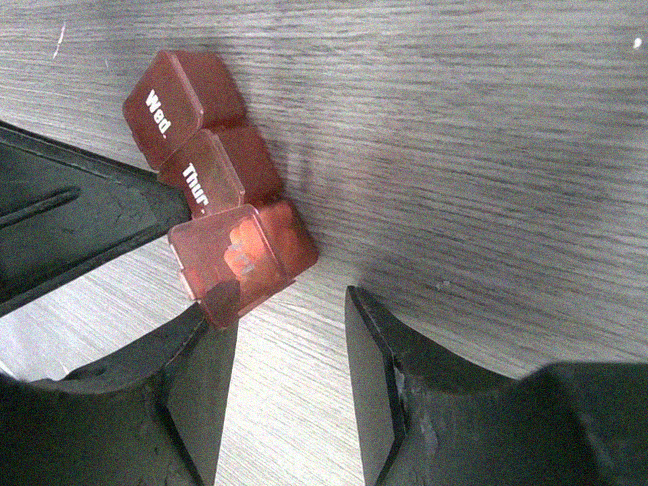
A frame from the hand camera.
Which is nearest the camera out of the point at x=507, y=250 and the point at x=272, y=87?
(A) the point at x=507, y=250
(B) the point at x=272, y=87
(A)
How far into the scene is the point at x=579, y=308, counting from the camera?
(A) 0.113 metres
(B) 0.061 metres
(A)
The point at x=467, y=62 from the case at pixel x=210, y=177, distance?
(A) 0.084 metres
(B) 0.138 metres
(A)
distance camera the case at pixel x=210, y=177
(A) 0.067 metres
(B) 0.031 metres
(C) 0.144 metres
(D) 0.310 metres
(C)
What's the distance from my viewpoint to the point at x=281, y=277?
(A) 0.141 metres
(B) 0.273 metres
(A)
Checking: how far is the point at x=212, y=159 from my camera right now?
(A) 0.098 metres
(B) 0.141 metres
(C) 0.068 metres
(B)
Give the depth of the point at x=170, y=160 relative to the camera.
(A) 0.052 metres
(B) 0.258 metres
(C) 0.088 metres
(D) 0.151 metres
(D)
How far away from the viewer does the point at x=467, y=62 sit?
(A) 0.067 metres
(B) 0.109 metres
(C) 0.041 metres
(B)
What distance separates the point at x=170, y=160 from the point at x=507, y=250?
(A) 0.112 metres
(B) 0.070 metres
(A)
